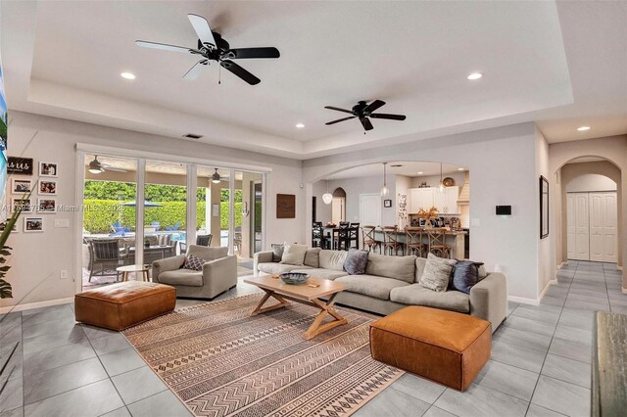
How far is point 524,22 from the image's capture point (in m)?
2.71

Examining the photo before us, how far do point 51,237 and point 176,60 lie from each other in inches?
128

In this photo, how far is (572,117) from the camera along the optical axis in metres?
4.54

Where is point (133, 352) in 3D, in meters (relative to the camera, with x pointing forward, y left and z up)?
(3.05, 1.70, -1.37)

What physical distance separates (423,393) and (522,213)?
3578 mm

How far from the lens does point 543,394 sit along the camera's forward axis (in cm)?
241

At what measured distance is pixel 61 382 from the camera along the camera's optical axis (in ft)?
8.32

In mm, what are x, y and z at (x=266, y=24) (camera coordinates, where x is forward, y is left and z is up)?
(2854, 412, 1627)

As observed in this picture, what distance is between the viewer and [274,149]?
6.81m

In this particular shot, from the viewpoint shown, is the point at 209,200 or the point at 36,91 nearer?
the point at 36,91

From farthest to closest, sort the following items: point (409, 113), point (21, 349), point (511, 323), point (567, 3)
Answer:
1. point (409, 113)
2. point (511, 323)
3. point (21, 349)
4. point (567, 3)

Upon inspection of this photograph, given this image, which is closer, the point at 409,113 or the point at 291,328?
the point at 291,328

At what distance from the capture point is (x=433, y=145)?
581 cm

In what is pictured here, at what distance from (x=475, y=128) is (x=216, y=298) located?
4880mm

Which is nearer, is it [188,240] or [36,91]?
[36,91]

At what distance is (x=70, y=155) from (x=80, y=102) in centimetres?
89

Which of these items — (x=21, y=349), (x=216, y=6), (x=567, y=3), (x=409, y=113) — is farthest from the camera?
(x=409, y=113)

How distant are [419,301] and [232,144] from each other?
4.52 meters

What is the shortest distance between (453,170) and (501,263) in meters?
5.67

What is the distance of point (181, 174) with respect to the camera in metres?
6.09

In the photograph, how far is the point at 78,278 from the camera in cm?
483

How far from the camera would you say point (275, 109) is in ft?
16.7

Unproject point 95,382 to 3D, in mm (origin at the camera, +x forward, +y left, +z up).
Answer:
(2541, 1720, -1372)
